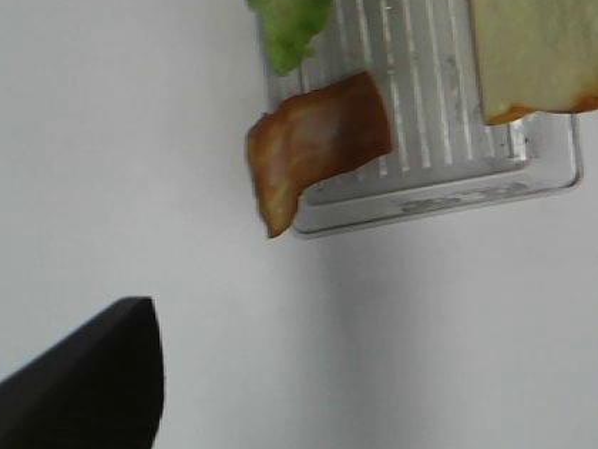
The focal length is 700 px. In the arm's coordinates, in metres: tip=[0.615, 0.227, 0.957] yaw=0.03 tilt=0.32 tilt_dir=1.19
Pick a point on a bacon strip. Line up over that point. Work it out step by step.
Bacon strip: pixel (328, 131)
Where the gripper would land: (314, 188)
Error right in the picture ≈ 0.006 m
Error up in the picture ≈ 0.028 m
Picture right, in the arm's axes = (cos(yaw), sin(yaw)) = (cos(0.03), sin(0.03)) = (1.000, 0.030)
Picture up, in the arm's axes = (-sin(yaw), cos(yaw)) = (-0.030, 1.000)
Move = error right × picture right + error up × picture up = 0.006 × (1.000, 0.030) + 0.028 × (-0.030, 1.000) = (0.005, 0.028) m
Goal = tip + move = (0.615, 0.227) + (0.005, 0.028) = (0.620, 0.255) m
Distance to move = √(0.005² + 0.028²) = 0.028 m
Already lined up (within 0.02 m)? 0.028 ≥ 0.02, so no
